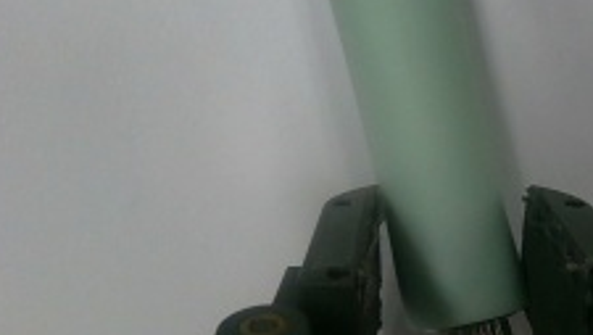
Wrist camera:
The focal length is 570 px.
The distance from the camera to the green handle at (423, 93) is 4 inches.
Measured point to point, the spot at (391, 170) and the spot at (336, 273) are 1 inch apart.
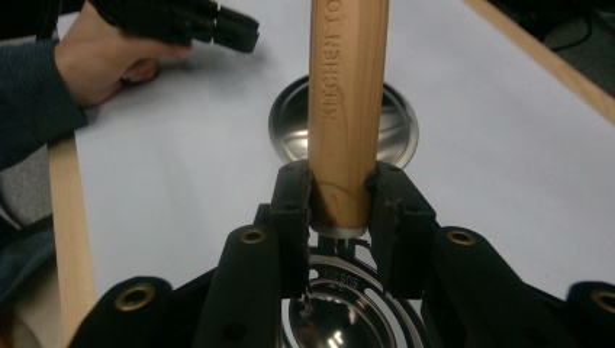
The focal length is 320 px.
The distance from the camera to the spot at (126, 193) is 11 inches.
Measured point to point, the wooden handle at (347, 109) and the spot at (125, 148) are 11 inches apart.
